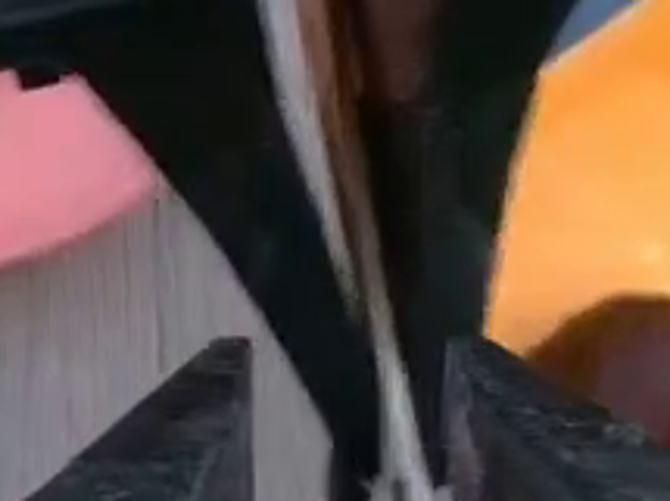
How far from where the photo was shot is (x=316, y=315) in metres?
0.123

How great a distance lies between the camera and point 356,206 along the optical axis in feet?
0.436

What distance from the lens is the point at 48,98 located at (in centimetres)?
32.0

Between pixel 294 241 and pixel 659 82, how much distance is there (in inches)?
11.95

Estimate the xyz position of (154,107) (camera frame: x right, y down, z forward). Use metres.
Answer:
(-0.019, -0.015, 0.106)

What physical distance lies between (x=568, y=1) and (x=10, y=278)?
0.750 ft

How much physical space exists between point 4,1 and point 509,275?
0.868 feet

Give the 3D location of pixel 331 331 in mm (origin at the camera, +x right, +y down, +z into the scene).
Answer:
(-1, 10, 125)

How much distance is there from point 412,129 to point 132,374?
0.202 meters

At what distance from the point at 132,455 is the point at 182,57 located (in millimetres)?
44

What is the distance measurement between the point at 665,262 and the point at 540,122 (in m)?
0.068

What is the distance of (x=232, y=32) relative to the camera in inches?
4.03

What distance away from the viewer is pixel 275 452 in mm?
302

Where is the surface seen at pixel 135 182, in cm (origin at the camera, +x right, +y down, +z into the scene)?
(-6.1, -2.1, 30.1)

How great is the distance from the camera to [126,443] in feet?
0.264

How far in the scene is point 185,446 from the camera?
80 millimetres

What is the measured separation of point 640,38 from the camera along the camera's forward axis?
1.194 ft

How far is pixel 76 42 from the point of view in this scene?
100 mm
